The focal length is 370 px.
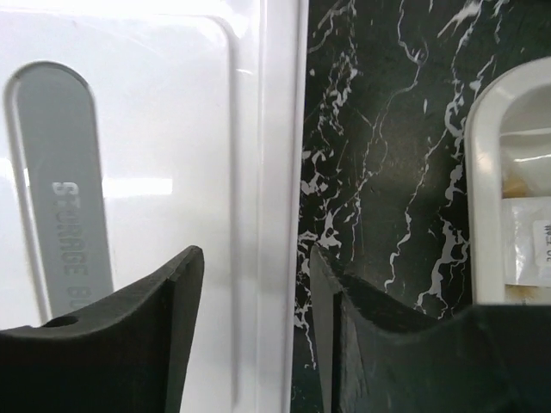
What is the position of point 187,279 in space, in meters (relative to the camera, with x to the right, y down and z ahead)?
(-0.028, 0.023, 0.117)

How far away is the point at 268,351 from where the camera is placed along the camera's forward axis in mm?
198

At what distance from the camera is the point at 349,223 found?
13.07 inches

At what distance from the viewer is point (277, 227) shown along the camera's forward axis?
0.182 metres

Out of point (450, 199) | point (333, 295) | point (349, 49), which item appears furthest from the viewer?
point (349, 49)

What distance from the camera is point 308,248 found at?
0.345 meters

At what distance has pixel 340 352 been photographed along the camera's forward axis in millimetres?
83

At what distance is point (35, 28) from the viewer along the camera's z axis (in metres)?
0.148

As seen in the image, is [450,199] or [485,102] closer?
[485,102]

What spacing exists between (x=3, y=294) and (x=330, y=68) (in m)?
0.289

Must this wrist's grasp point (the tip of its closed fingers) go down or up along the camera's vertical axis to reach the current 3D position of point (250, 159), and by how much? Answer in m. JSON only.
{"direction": "up", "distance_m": 0.041}

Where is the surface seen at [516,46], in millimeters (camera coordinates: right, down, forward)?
(184, -122, 283)

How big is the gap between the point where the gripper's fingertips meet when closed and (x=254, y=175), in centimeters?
4.2

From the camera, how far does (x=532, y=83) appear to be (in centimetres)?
15.8

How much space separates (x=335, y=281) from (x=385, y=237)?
0.236 metres

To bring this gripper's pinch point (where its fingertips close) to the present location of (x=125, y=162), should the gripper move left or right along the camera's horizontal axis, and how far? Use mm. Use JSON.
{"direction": "left", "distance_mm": 59}

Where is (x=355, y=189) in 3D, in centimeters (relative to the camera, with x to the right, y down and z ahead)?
(7.1, -1.5, 32.9)

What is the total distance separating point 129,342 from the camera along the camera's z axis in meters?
0.071

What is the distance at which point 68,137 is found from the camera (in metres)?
0.163

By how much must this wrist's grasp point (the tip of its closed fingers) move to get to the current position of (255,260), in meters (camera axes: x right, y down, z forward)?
(-0.002, 0.007, 0.035)

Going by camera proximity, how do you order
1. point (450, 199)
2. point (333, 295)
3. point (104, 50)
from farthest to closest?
1. point (450, 199)
2. point (104, 50)
3. point (333, 295)

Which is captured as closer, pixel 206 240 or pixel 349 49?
pixel 206 240

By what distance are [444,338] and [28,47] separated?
180 millimetres

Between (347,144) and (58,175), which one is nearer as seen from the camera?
(58,175)

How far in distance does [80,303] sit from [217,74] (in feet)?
0.425

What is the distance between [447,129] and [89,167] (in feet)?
0.868
